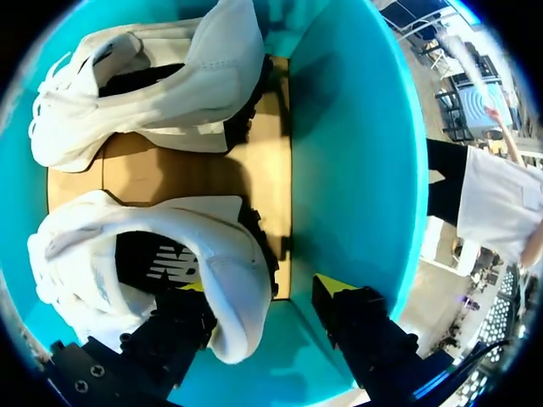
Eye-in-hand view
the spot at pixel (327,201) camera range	115 millimeters
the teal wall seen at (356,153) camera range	84 millimeters
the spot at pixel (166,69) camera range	95 millimeters
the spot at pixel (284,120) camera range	167 millimeters
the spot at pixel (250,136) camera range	161 millimeters
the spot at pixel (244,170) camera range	164 millimeters
